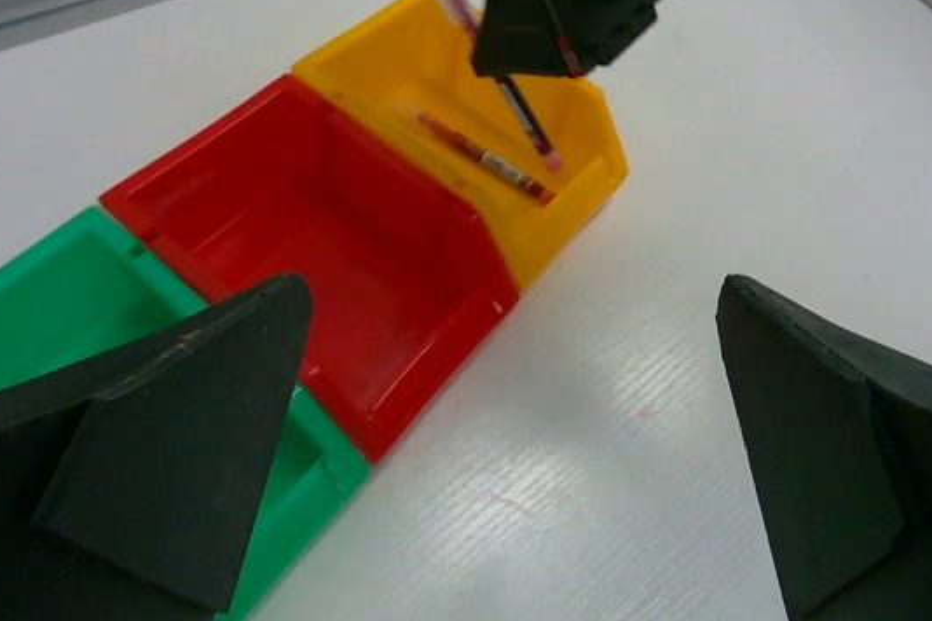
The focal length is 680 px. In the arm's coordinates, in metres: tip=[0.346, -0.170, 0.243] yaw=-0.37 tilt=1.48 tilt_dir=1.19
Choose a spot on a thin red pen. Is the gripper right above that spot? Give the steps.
Thin red pen: at (482, 154)
Where the gripper would land: (445, 509)
Error right in the image ≈ 0.008 m
Error up in the image ≈ 0.221 m
Image right, in the arm's axes = (cos(yaw), sin(yaw)) = (cos(-0.37), sin(-0.37)) = (0.932, -0.362)
Image up, in the arm's axes = (-sin(yaw), cos(yaw)) = (0.362, 0.932)
Move = error right · image right + error up · image up = 0.008 · (0.932, -0.362) + 0.221 · (0.362, 0.932) = (0.087, 0.203) m
New position = tip + move = (0.346, -0.170) + (0.087, 0.203) = (0.433, 0.033) m
Length of the move = √(0.087² + 0.203²) = 0.221 m
Lined up (within 0.02 m)? 0.221 ≥ 0.02, so no
